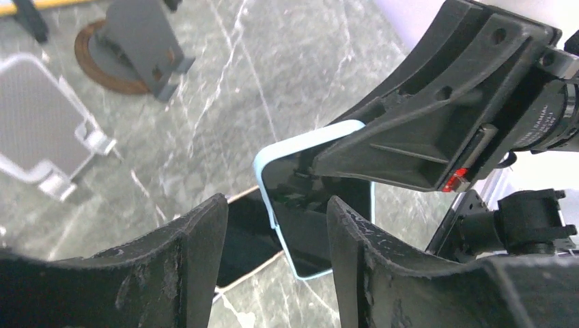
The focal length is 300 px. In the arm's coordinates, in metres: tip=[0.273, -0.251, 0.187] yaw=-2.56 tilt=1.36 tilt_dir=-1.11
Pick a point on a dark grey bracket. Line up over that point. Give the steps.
Dark grey bracket: pixel (147, 44)
Spot straight below the gripper: (197, 249)
Gap right in the picture ≈ -0.086 m
Gap up in the picture ≈ 0.181 m
Picture right, in the arm's axes = (cos(yaw), sin(yaw)) = (cos(-2.56), sin(-2.56)) = (-0.836, -0.549)
Picture up, in the arm's axes = (-sin(yaw), cos(yaw)) = (0.549, -0.836)
Move = gap right × picture right + gap up × picture up = -0.086 × (-0.836, -0.549) + 0.181 × (0.549, -0.836) = (0.171, -0.104) m
Target = tip + move = (0.273, -0.251) + (0.171, -0.104) = (0.444, -0.355) m
Distance to move = √(0.171² + (-0.104)²) = 0.200 m
Lined up before the move (within 0.02 m)? 0.200 ≥ 0.02, so no
